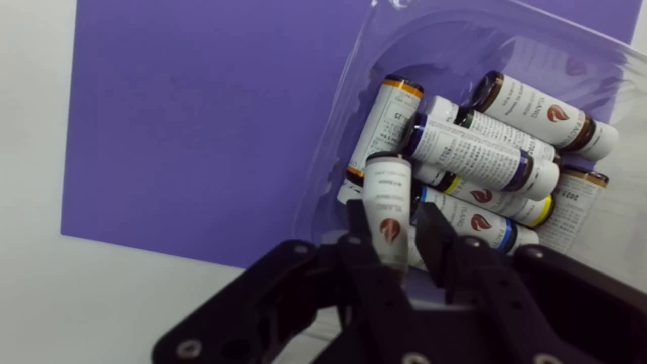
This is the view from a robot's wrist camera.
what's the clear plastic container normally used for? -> It's normally used for storing or holding small items together.
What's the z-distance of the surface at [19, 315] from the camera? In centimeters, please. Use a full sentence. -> The surface at [19, 315] has a depth from the camera of 25.5 cm.
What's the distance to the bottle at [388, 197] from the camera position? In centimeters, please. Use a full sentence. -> Seen from the camera, the bottle at [388, 197] lies at a depth of 16.4 cm.
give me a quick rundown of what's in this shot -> A black gripper is over a clear plastic container of small labelled bottles, next to a purple sheet on a white surface.
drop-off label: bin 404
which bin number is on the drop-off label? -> The drop-off label says bin 404.
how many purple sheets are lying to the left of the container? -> There is one purple sheet.
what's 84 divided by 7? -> It's 12.
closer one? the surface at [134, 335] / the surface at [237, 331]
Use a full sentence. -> Of the surface at [134, 335] and the surface at [237, 331], nearest the camera position is the surface at [237, 331].
